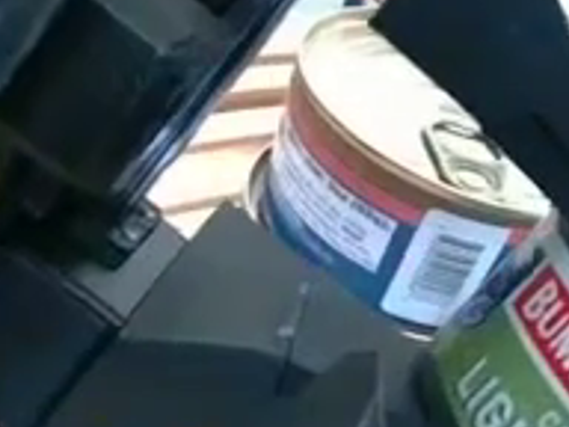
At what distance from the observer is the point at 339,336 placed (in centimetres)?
15.4

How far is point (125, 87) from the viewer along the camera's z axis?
11.2 cm

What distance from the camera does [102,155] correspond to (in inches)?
4.58

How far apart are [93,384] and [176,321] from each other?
14 mm

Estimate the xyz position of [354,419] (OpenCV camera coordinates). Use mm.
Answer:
(6, 18, 84)

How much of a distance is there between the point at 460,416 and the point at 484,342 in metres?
0.012

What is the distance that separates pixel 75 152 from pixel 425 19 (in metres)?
0.044

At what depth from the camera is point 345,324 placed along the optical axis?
0.159 metres

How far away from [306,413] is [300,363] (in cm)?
5.5

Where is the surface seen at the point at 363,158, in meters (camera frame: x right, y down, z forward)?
(0.018, -0.012, 0.212)

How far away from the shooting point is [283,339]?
14.4 cm

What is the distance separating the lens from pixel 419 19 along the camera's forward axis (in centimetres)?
11.7

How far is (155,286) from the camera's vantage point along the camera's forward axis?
0.143 meters

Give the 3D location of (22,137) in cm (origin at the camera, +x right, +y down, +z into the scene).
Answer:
(-3.0, -0.9, 11.6)

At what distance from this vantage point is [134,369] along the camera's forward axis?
5.22 inches

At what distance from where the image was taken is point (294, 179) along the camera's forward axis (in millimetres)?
228

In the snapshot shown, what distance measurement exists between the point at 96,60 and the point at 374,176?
0.357 ft
